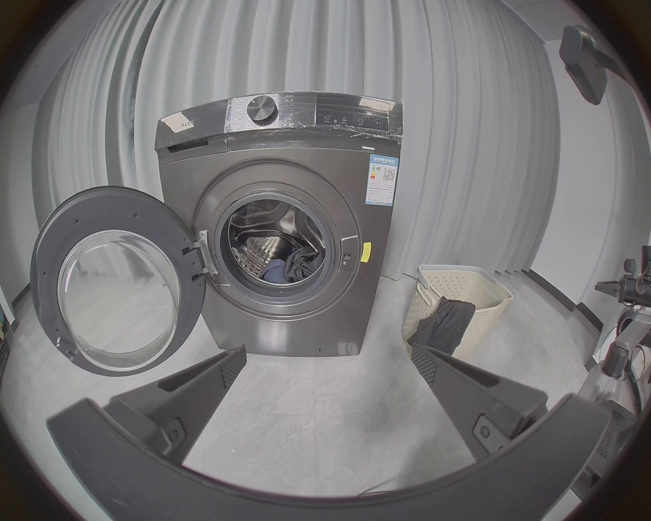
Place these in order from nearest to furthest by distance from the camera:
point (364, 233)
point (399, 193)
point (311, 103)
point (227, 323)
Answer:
point (311, 103) < point (364, 233) < point (227, 323) < point (399, 193)

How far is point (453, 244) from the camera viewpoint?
1083 millimetres

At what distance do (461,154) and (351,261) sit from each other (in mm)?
1104

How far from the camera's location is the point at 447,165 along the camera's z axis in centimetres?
83.8

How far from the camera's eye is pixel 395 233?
108.3cm

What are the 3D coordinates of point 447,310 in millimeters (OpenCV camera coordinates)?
(377, 157, 464)

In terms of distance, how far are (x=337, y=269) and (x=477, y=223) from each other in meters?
1.244

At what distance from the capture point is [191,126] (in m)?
0.279

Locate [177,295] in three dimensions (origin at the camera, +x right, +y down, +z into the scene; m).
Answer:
(-0.381, 0.092, 0.371)

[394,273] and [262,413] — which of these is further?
[394,273]

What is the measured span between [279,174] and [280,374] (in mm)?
682

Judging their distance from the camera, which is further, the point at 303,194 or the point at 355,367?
the point at 355,367

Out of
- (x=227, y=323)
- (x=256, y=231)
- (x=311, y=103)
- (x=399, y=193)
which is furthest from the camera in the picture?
(x=399, y=193)

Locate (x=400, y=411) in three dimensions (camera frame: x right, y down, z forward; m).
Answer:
(0.264, 0.533, 0.469)

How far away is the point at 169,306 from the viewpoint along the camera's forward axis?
0.968ft

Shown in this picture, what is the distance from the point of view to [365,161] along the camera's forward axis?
1.139 feet

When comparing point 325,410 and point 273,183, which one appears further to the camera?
point 325,410

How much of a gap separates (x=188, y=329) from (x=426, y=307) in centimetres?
78.2

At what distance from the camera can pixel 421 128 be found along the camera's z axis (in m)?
0.752

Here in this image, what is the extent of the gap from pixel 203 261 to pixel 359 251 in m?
0.441

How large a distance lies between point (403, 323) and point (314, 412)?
55.3 cm

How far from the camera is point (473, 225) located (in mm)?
1045

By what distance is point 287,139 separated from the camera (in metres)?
0.319
